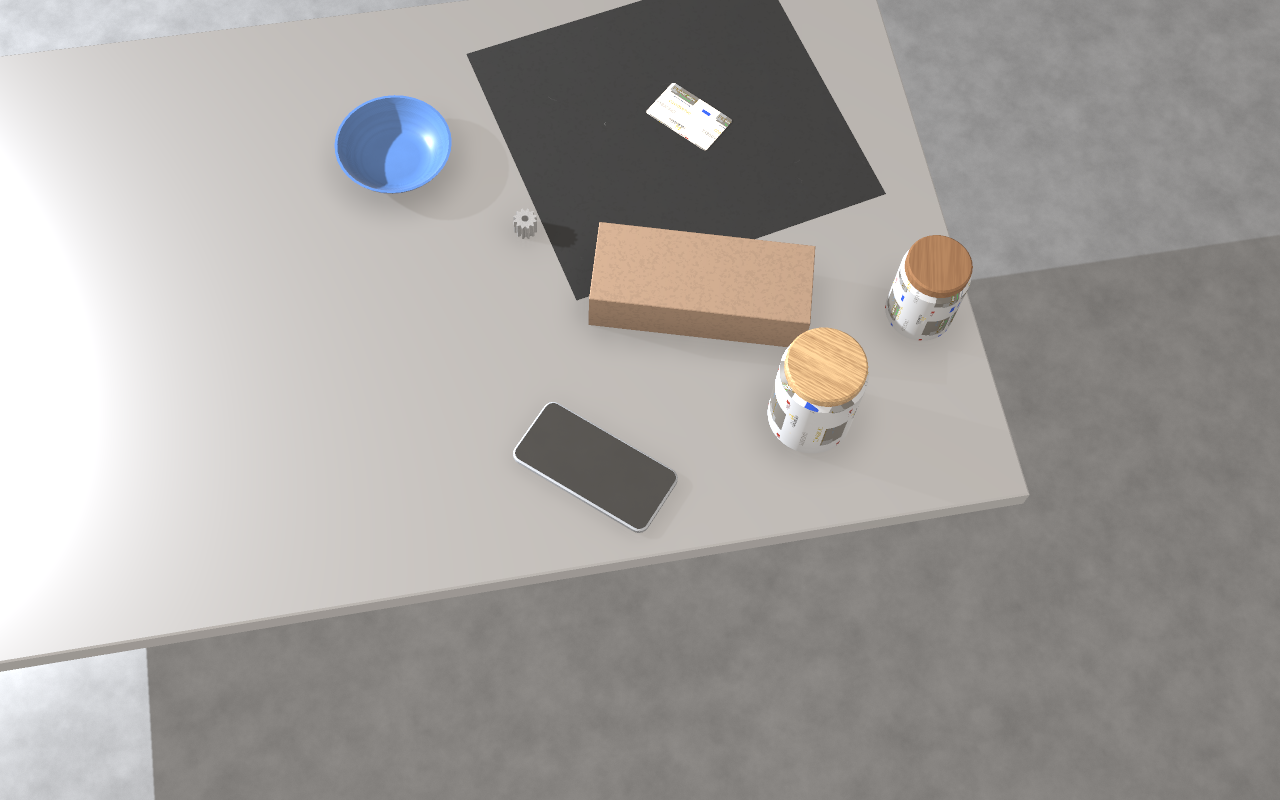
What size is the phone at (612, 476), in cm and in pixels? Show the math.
True size ~ 16.1 cm
Edge pixels: (529, 427), (662, 505)
Apparent size = sqrt((662 - 529)**2 + (505 - 427)**2) = 154 px
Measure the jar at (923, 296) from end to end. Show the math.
True size ~ 11.9 cm
Edge pixels: (905, 336), (951, 239)
Apparent size = sqrt((951 - 905)**2 + (336 - 239)**2) = 107 px
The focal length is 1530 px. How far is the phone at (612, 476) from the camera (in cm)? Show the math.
Distance from the camera = focal length * true size / apparent size = 1530 * 16.1 / 154 = 160.0 cm
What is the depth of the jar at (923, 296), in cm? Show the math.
Distance from the camera = focal length * true size / apparent size = 1530 * 11.9 / 107 = 170.2 cm
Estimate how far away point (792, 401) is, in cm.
150.7
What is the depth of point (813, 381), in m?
1.490
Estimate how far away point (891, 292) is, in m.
1.635
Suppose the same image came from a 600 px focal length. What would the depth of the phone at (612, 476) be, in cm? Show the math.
Distance from the camera = focal length * true size / apparent size = 600 * 16.1 / 154 = 62.7 cm
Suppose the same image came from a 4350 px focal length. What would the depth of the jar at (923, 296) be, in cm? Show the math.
Distance from the camera = focal length * true size / apparent size = 4350 * 11.9 / 107 = 483.8 cm
